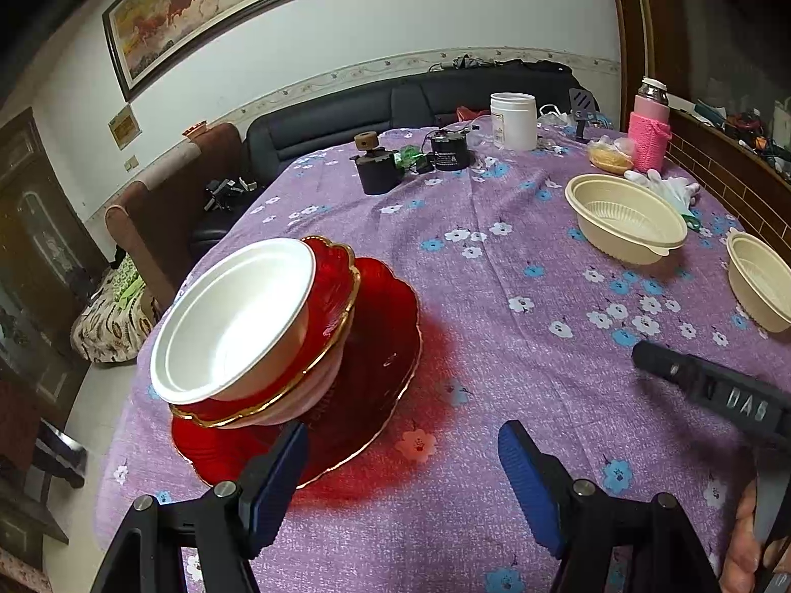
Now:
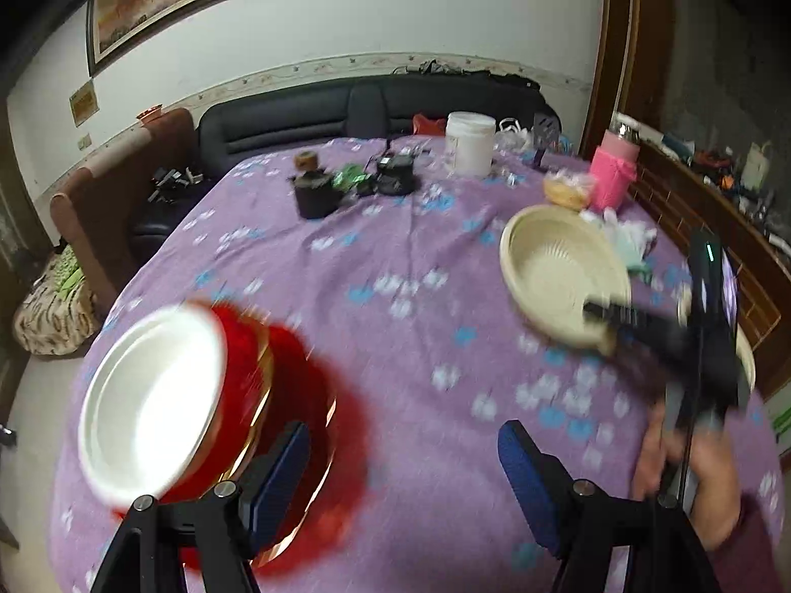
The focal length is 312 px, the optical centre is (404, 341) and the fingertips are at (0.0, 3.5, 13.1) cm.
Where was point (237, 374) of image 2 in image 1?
[323, 290]
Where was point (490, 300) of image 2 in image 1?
[553, 244]
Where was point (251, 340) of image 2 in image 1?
[339, 261]
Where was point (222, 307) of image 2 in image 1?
[311, 238]
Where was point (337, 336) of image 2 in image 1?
[415, 277]
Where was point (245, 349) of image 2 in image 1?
[332, 272]
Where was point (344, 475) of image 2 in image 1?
[425, 393]
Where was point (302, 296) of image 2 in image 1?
[377, 250]
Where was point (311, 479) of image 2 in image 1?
[392, 394]
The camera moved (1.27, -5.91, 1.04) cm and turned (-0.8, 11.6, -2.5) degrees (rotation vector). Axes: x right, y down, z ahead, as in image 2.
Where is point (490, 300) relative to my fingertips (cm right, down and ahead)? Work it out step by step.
Match in image 1: (553, 244)
Lens distortion: too large to triangulate
Depth by eye ≈ 30.3 cm
Right of the camera ≈ 8.6 cm
Down from the camera ≈ -4.1 cm
From the fingertips = (right, down, depth) − fingertips = (8.6, -4.1, 30.3) − (0.0, 3.5, 13.1) = (8.6, -7.6, 17.2) cm
If I closed now, would that point be between the fingertips? no
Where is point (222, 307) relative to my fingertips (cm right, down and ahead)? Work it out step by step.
Match in image 1: (311, 238)
Lens distortion: significant, but it mostly cancels in the depth
Without the rotation = (311, 238) rotated by (0.8, -11.6, 2.5) degrees = (241, 218)
Parallax in y = 218 − 307 = -89 px
Pixels from centre = 218 − 341 = -123 px
Depth = (focal length × move down − pixels from centre × move ahead) ÷ parallax = (312 × (-5.91) − (-123) × 1.04) ÷ (-89) = (-1843.92 − (-127.92)) ÷ (-89) = -1716 ÷ (-89) = 19.3 cm
Right of the camera ≈ -12.9 cm
Down from the camera ≈ -2.4 cm
From the fingertips = (right, down, depth) − fingertips = (-12.9, -2.4, 19.3) − (0.0, 3.5, 13.1) = (-12.9, -5.9, 6.2) cm
If I closed now, would that point be between the fingertips? no
